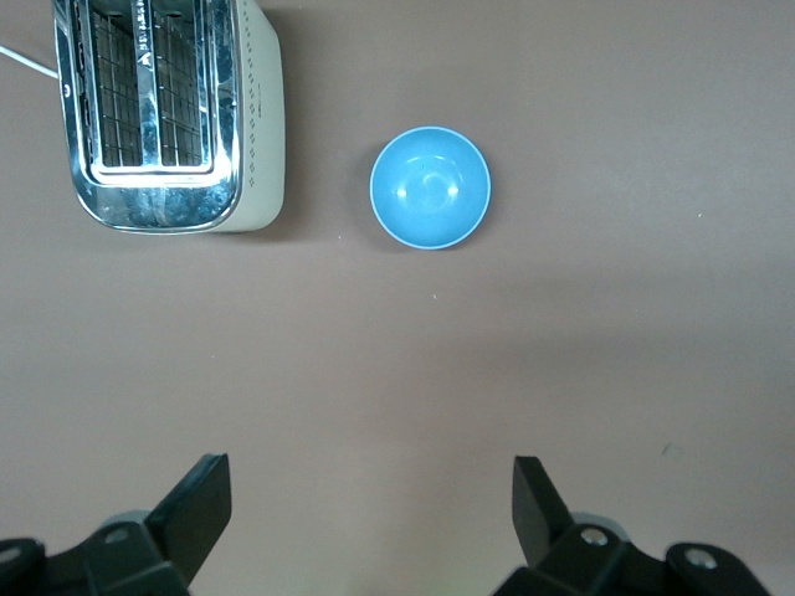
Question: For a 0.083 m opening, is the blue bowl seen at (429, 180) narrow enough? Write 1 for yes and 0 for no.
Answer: 0

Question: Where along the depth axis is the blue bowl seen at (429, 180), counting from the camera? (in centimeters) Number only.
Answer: 57.2

